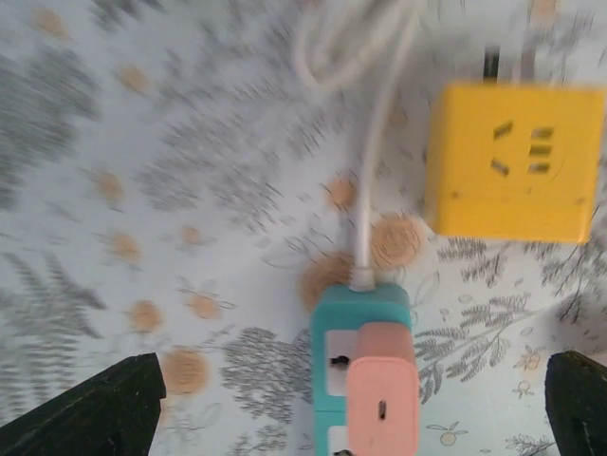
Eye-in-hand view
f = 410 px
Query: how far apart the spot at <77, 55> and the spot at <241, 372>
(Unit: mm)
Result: 202
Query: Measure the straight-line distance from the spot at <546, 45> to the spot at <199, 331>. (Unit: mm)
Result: 241
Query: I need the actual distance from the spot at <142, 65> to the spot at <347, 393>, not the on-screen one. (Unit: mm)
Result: 201
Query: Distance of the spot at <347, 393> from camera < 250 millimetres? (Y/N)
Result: Y.
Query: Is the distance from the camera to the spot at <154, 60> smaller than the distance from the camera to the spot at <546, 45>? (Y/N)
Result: N.
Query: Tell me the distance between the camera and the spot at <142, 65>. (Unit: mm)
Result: 234
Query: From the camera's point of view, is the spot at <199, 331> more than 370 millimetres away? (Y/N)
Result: N.
